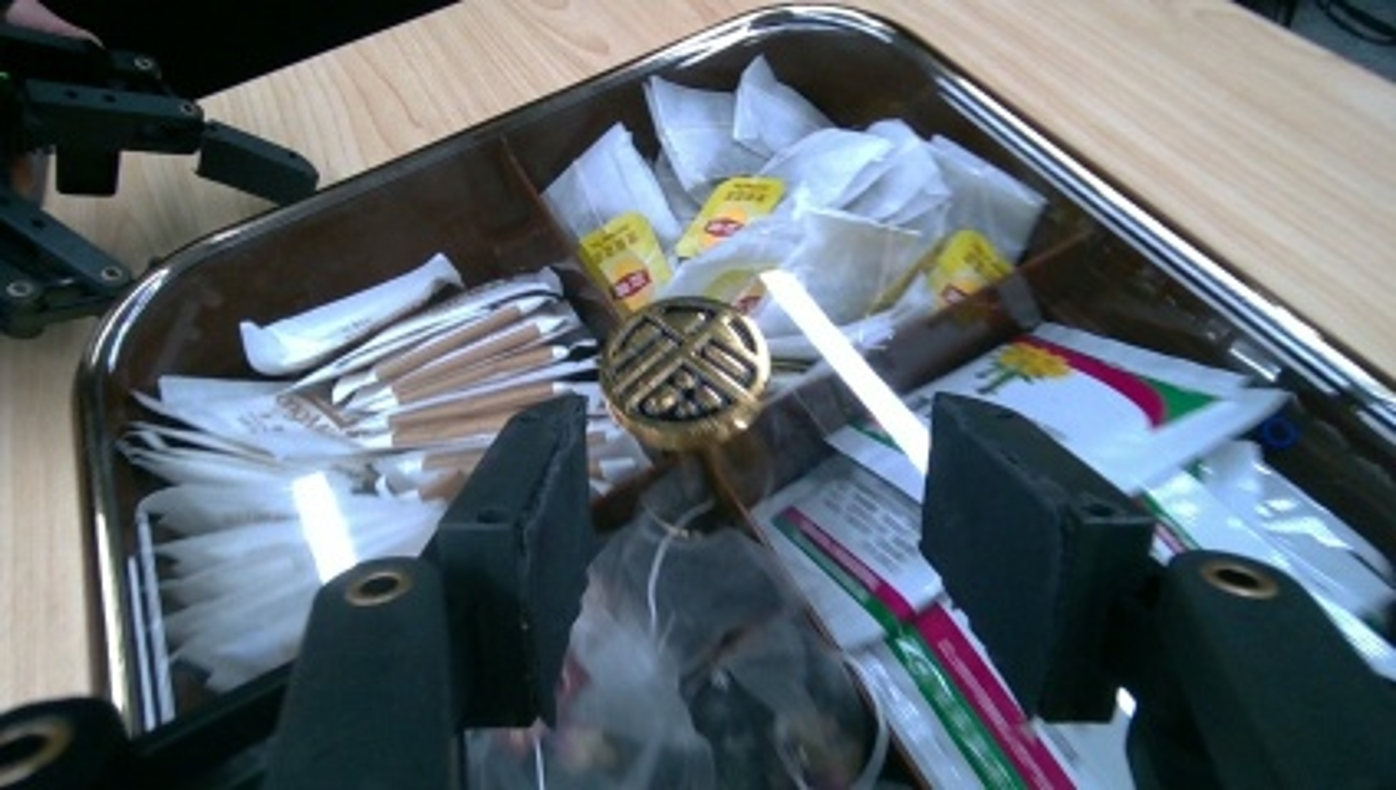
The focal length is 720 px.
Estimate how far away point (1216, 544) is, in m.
0.142
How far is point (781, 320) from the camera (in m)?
0.188
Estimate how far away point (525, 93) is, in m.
0.329
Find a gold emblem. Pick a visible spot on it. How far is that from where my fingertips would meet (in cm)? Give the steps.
Where the fingertips would meet: at (753, 436), depth ≈ 11.2 cm
Gold emblem: at (686, 360), depth ≈ 13.7 cm
Ahead = object depth - fingertip depth = 13.7 - 11.2 = 2.5 cm
Right of the fingertips ≈ -1.1 cm
Down from the fingertips ≈ -1.3 cm
Distance = √(ahead² + right² + down²) = √(2.5² + (-1.1)² + (-1.3)²) = 3.0 cm
